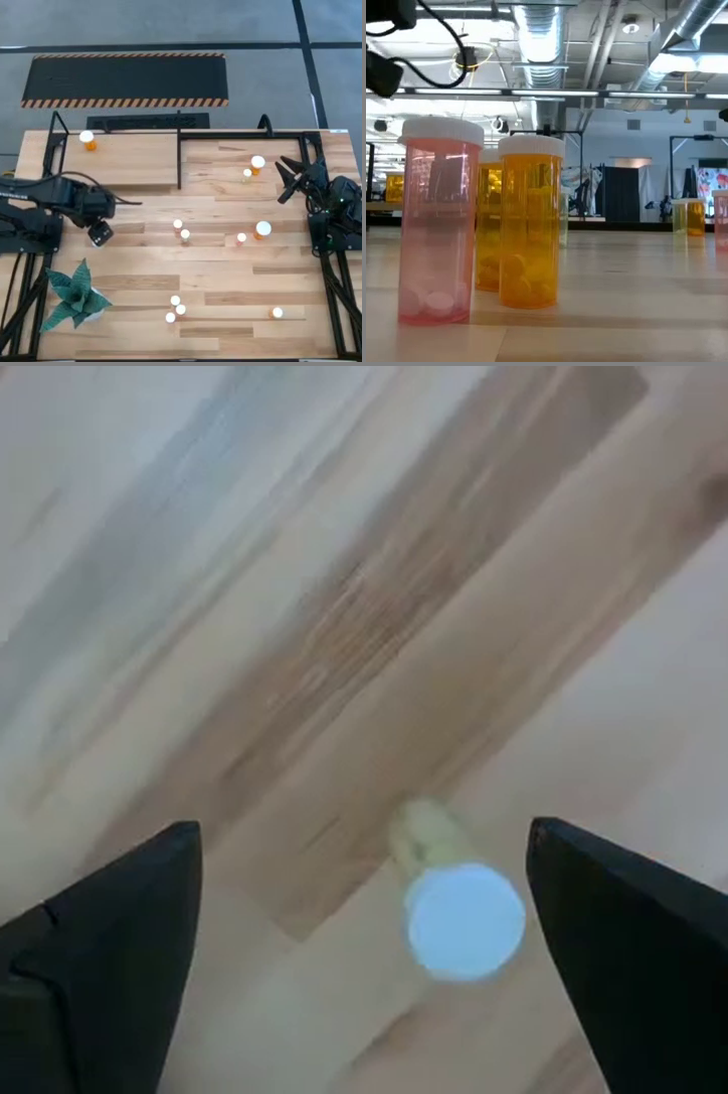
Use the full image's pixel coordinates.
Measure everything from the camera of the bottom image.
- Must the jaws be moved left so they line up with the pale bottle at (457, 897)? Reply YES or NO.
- NO
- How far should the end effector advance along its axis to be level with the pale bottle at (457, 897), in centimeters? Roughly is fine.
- 3 cm ahead.
